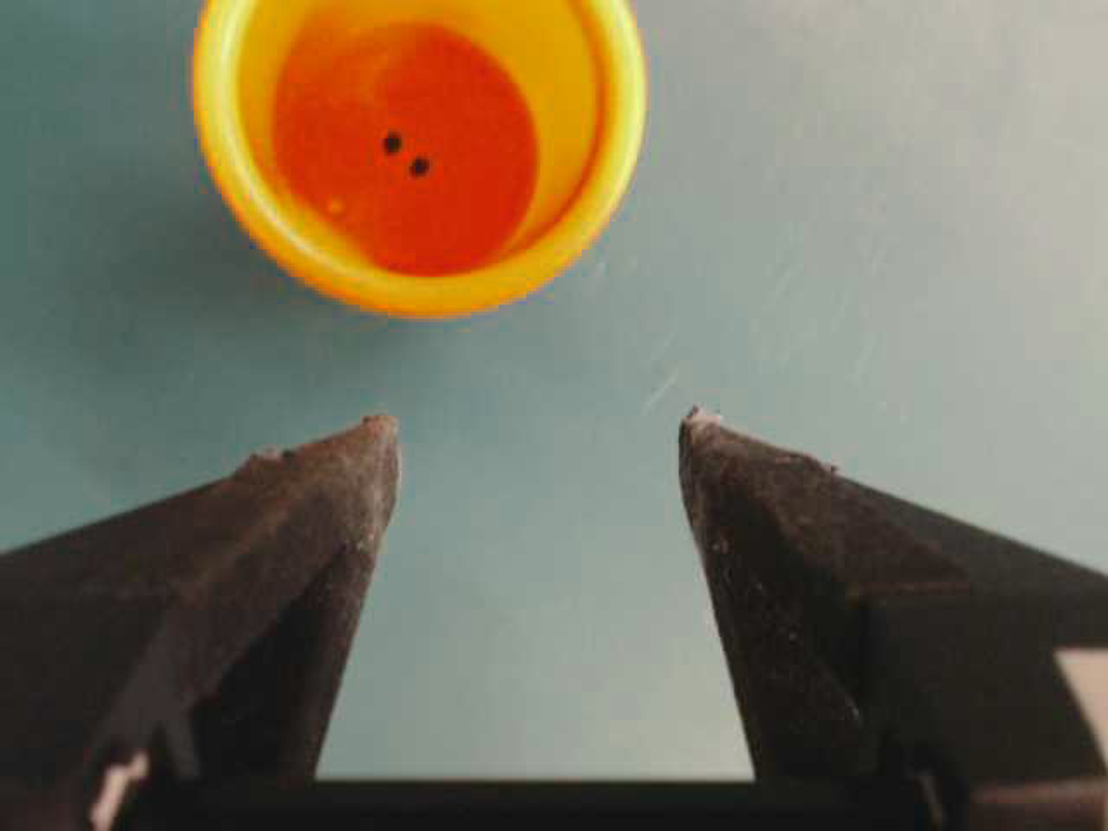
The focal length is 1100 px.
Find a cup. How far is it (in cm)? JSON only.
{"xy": [418, 148], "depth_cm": 22.0}
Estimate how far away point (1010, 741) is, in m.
0.083
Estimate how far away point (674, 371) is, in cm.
23.6
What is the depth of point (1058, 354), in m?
0.249
